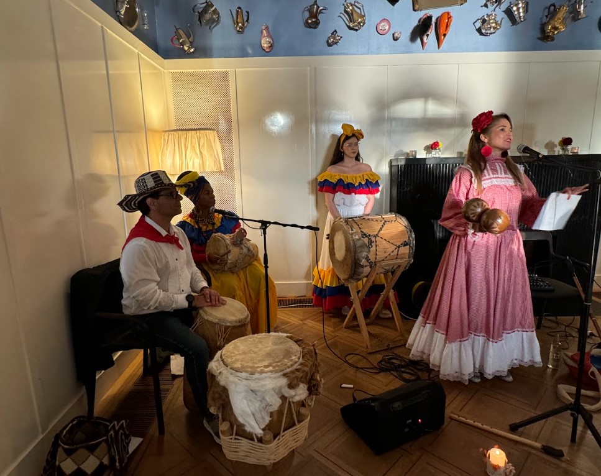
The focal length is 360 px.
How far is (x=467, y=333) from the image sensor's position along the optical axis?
2.14m

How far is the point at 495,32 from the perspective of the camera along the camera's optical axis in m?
3.35

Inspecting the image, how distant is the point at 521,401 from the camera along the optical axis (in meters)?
2.06

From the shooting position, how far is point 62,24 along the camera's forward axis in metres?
1.85

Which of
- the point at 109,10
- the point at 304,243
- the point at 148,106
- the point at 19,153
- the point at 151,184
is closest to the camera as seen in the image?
the point at 19,153

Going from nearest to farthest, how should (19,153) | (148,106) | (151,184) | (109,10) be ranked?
1. (19,153)
2. (151,184)
3. (109,10)
4. (148,106)

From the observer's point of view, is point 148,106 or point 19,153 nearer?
point 19,153

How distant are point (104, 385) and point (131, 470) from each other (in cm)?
70

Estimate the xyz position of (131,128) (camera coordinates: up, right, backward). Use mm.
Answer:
(795, -1232, -2650)

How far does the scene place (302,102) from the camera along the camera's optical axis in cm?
346

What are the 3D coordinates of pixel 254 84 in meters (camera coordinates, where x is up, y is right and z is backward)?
(1.44, -0.43, -3.43)

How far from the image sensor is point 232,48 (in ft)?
11.1

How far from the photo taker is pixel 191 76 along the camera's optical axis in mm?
3416

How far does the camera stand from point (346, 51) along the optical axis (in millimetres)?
3420

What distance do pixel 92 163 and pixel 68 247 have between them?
0.54 meters

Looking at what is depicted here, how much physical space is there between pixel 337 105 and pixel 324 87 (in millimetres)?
201

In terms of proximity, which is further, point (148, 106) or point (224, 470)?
point (148, 106)

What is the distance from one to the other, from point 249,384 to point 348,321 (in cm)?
190

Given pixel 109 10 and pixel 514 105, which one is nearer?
pixel 109 10

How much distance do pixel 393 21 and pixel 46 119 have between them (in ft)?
9.84

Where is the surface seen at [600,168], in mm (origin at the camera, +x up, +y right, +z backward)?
(647, 2778, -3365)

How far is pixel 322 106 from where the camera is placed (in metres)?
3.46

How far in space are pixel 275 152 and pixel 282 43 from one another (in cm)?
100
